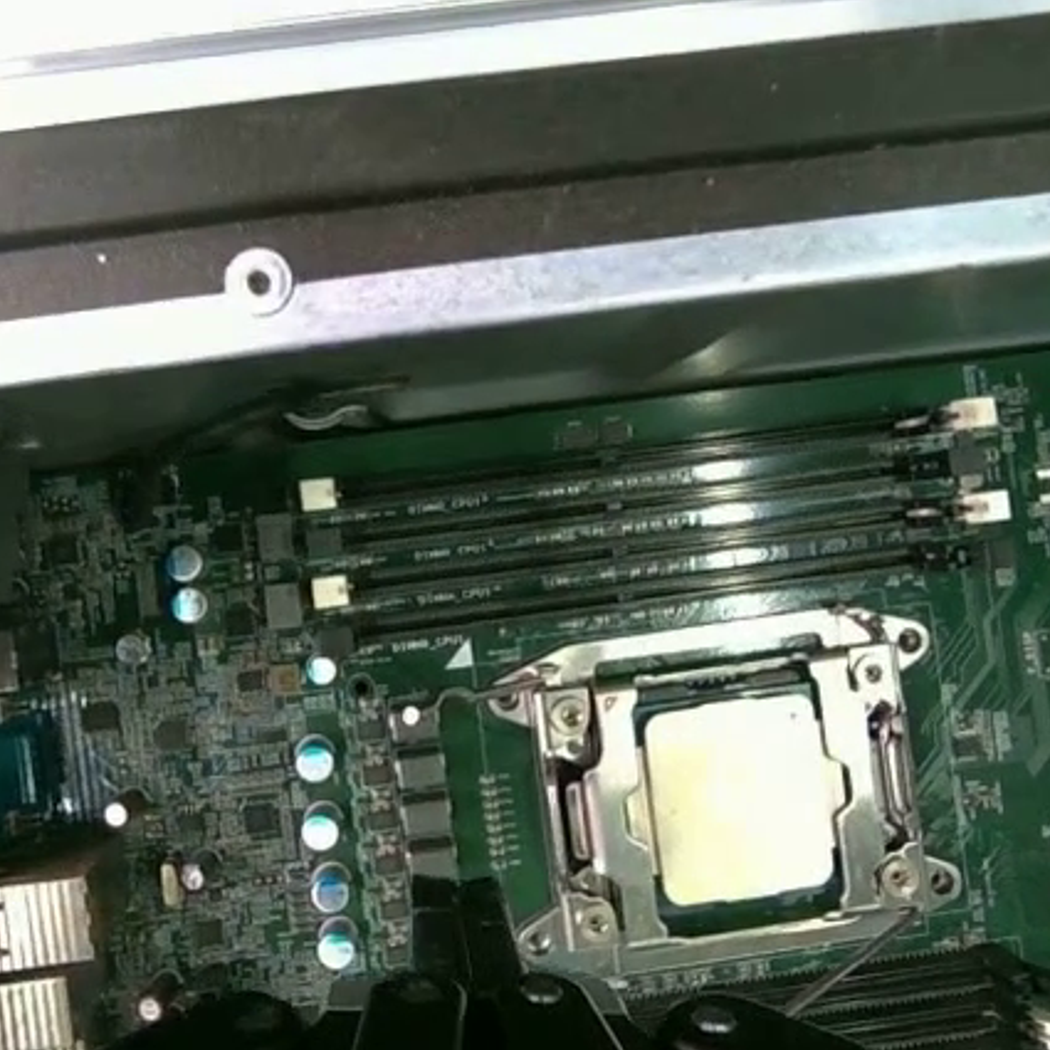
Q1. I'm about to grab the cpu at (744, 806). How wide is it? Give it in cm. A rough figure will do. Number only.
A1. 4

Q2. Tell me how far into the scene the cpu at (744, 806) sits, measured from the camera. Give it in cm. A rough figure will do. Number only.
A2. 21

